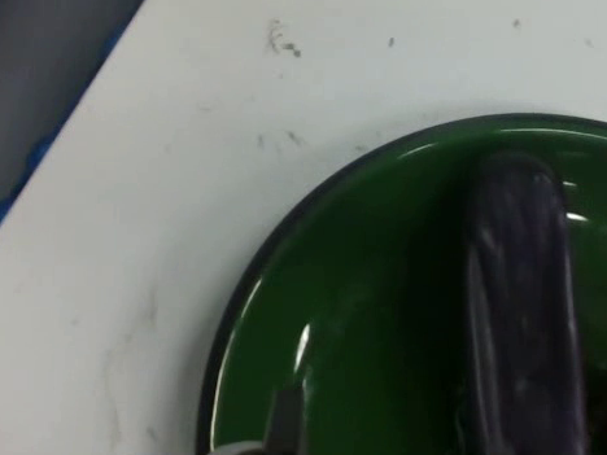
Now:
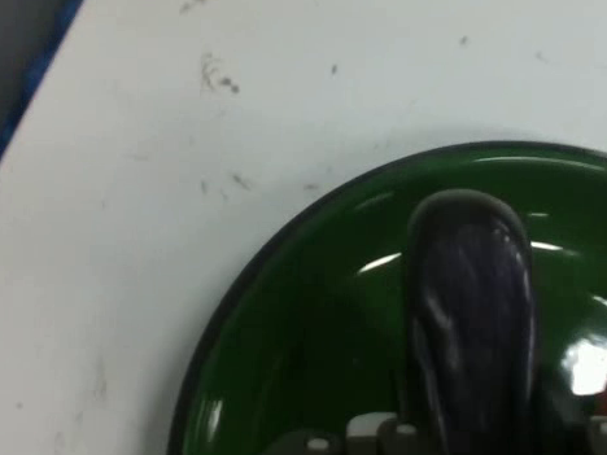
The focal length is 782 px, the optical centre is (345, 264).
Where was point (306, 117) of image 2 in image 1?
[361, 84]
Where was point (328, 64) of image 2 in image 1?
[385, 37]
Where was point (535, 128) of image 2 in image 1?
[580, 111]
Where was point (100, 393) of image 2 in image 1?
[149, 319]
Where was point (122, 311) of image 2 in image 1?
[175, 247]
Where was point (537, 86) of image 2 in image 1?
[586, 71]
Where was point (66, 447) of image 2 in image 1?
[114, 365]
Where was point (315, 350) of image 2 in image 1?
[350, 298]
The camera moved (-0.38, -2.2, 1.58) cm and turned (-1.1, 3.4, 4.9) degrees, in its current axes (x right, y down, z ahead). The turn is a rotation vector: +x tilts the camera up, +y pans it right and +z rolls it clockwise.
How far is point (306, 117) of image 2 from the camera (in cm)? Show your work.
Same point in image 1: (361, 84)
Lens distortion: small
With the camera's turn undone = (361, 84) rotated by (1.1, -3.4, -4.9) degrees = (298, 69)
Parallax in y = 69 − 117 = -48 px
Pixels from centre = 69 − 264 = -195 px
Depth = (focal length × move down − pixels from centre × move ahead) / parallax = (782 × (-2.2) − (-195) × 1.58) / (-48) = (-1720.4 − (-308.1)) / (-48) = -1412.3 / (-48) = 29.4 cm
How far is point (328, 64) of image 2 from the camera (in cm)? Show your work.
Same point in image 1: (385, 37)
Lens distortion: small
With the camera's turn undone = (385, 37) rotated by (1.1, -3.4, -4.9) degrees = (318, 20)
Parallax in y = 20 − 64 = -44 px
Pixels from centre = 20 − 264 = -244 px
Depth = (focal length × move down − pixels from centre × move ahead) / parallax = (782 × (-2.2) − (-244) × 1.58) / (-44) = (-1720.4 − (-385.52)) / (-44) = -1334.88 / (-44) = 30.3 cm
